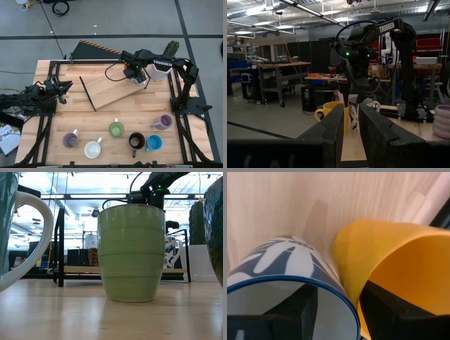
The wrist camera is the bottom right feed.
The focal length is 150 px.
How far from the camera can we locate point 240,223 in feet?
0.545

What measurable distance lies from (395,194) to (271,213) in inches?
6.27

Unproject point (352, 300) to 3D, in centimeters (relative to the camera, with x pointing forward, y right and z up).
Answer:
(9.5, 0.8, -2.8)

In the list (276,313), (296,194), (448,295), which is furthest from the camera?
(296,194)

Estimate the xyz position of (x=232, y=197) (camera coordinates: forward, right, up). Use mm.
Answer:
(155, -116, 64)

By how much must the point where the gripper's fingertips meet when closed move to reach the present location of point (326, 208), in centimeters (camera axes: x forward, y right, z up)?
(7.3, -1.6, 7.7)

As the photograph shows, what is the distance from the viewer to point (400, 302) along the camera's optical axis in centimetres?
7.2

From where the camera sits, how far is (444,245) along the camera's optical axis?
0.114 m

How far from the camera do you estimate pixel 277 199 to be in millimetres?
166

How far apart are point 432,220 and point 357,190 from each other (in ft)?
0.519

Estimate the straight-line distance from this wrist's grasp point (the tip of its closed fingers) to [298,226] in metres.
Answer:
0.106

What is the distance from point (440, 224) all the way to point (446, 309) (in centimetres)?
18.4

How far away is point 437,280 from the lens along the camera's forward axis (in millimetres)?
131

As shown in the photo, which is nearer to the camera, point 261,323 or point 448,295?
point 261,323

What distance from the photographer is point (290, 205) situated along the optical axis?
0.564 ft

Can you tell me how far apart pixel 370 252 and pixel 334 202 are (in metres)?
0.108

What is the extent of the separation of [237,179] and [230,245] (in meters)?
0.088

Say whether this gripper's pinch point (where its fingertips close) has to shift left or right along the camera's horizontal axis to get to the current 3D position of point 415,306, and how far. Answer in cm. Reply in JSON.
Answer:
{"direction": "right", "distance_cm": 3.2}

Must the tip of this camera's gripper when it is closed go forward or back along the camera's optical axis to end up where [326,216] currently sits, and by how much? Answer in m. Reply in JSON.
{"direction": "forward", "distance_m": 0.078}

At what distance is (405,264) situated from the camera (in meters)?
0.154

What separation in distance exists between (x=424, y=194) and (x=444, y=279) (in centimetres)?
16.8

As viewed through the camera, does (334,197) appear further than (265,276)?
Yes

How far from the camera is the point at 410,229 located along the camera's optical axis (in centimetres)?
9.4

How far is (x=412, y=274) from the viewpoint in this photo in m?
0.148

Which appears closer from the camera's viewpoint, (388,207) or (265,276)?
(265,276)

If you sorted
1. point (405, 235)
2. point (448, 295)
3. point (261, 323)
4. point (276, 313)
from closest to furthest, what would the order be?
1. point (261, 323)
2. point (276, 313)
3. point (405, 235)
4. point (448, 295)

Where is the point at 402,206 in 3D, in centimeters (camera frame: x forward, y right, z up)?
(22.9, 9.3, 7.2)
